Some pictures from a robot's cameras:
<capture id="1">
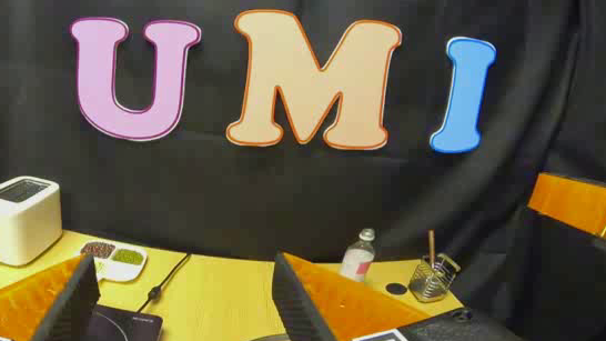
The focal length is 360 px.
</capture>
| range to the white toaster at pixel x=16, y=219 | 513 mm |
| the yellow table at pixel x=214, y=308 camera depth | 643 mm |
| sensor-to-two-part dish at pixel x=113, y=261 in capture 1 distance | 681 mm |
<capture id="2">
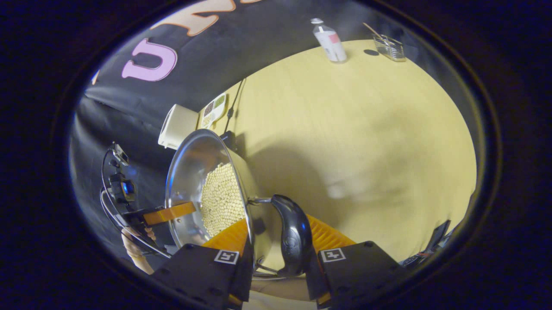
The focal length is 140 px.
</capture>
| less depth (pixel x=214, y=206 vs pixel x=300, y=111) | pixel x=300, y=111 |
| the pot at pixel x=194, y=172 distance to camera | 255 mm |
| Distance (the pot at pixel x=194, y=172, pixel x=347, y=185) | 279 mm |
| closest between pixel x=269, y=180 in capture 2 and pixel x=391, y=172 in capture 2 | pixel x=391, y=172 in capture 2 |
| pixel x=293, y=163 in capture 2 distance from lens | 179 mm |
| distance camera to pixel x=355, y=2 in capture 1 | 642 mm |
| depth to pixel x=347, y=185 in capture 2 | 137 mm |
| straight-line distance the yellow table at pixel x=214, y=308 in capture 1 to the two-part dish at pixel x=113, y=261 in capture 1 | 254 mm |
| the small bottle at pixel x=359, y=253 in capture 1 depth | 691 mm |
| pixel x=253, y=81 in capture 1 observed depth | 660 mm |
